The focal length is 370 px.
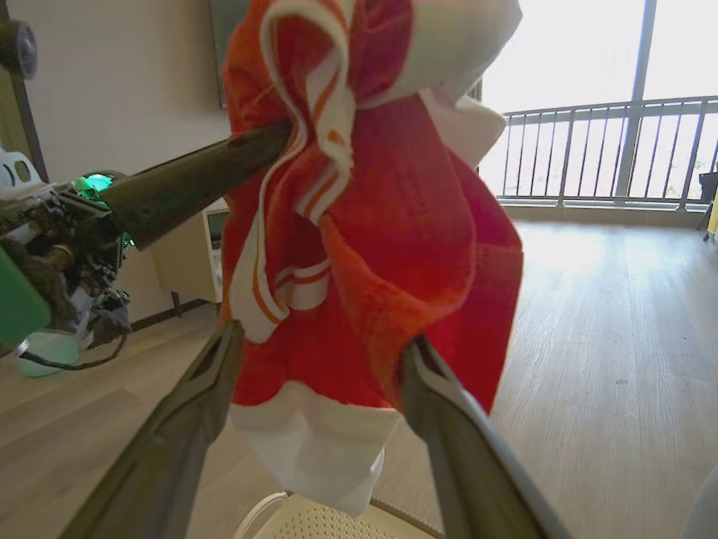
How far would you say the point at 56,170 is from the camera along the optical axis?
3.900 ft

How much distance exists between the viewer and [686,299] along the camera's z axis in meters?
1.618

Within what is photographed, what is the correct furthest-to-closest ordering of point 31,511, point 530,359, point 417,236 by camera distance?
point 530,359, point 31,511, point 417,236

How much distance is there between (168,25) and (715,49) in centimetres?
351.2

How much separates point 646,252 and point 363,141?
8.806ft

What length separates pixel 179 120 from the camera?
1.511 meters

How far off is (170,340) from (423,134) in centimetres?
143.2

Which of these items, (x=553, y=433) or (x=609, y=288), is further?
(x=609, y=288)

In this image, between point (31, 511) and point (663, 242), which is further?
point (663, 242)

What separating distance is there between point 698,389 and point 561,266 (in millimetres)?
1079

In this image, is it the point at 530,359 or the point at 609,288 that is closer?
the point at 530,359

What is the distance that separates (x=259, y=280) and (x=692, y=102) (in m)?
3.849

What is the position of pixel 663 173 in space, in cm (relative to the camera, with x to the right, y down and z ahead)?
(233.4, -74.3, 307.0)

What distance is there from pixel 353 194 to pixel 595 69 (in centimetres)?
379.3

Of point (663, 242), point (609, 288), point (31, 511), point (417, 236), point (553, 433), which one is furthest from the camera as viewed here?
point (663, 242)

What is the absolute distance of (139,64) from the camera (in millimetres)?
1351

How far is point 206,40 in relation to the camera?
5.074ft

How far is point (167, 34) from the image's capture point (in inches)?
55.67

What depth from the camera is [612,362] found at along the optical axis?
117.6 centimetres

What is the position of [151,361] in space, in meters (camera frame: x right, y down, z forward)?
(-0.701, 0.312, 1.174)

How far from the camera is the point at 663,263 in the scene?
206.1 cm

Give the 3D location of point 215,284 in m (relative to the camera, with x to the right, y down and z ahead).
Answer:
(-0.524, 0.054, 1.295)

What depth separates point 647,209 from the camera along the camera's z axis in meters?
2.967
